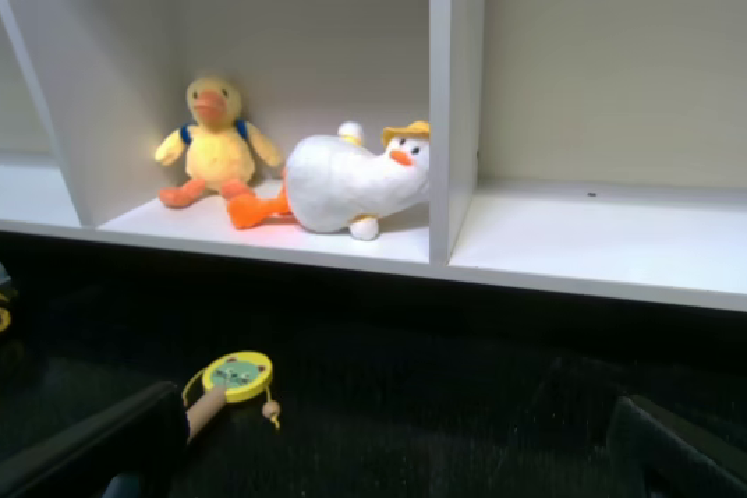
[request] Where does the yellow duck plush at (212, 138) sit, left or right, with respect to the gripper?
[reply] left
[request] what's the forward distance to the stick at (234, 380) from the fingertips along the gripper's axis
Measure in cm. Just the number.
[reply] 17.2
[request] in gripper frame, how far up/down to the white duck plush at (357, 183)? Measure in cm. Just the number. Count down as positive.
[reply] 4.0
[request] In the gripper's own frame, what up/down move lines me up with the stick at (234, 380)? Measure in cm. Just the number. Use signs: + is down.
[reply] 16.2
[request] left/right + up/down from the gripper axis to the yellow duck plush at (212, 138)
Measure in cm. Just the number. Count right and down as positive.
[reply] (-19.2, 3.5)
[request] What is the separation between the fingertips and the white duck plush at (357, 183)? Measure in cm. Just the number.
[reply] 25.6
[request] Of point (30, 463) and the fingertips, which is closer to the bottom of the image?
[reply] point (30, 463)
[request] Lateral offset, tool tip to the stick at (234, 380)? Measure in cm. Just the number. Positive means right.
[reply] -12.5
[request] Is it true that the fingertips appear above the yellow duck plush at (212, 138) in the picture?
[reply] no
